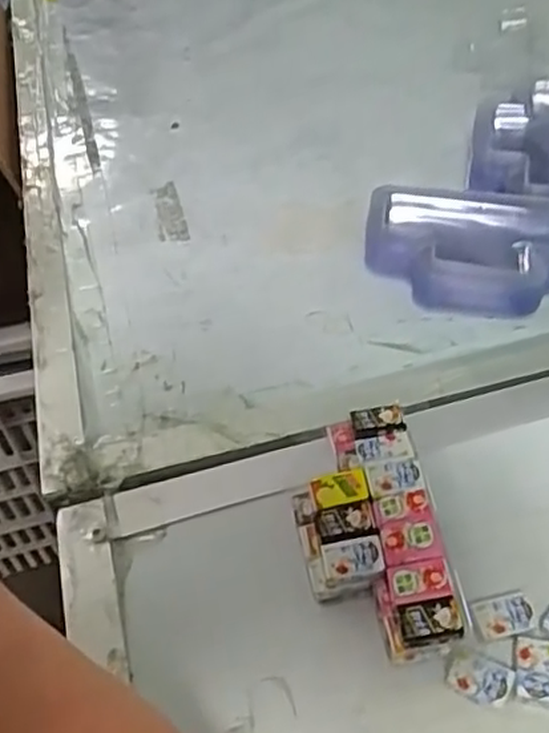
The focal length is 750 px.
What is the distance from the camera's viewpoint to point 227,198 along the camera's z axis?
54.8 cm

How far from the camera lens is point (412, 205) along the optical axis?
0.47 metres

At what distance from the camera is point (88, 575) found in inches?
14.23

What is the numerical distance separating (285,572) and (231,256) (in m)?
0.24

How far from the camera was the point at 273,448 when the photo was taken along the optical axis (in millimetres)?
403

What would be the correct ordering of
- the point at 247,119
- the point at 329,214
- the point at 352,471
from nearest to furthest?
the point at 352,471 → the point at 329,214 → the point at 247,119

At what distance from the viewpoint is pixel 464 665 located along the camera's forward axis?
314 millimetres

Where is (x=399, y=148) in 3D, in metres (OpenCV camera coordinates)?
(0.100, -0.174, 0.599)

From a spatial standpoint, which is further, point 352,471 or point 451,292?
point 451,292

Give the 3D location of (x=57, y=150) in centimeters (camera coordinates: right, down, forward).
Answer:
(-17.7, -17.6, 61.8)

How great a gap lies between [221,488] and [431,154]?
0.35 m

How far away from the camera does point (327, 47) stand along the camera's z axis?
689 mm

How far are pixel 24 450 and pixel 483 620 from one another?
0.66 metres

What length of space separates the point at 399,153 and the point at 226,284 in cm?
20.4

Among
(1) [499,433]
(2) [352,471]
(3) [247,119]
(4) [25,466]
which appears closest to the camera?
(2) [352,471]

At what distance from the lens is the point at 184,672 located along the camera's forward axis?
32.7 centimetres

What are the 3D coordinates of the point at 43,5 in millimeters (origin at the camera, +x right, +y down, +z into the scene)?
(-243, -379, 792)

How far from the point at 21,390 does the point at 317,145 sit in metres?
0.35

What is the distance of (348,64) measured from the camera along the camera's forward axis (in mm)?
656

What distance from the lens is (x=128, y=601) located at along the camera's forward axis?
349 mm

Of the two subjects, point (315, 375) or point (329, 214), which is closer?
point (315, 375)

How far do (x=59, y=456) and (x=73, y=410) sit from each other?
34 millimetres

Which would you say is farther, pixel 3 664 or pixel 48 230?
pixel 48 230
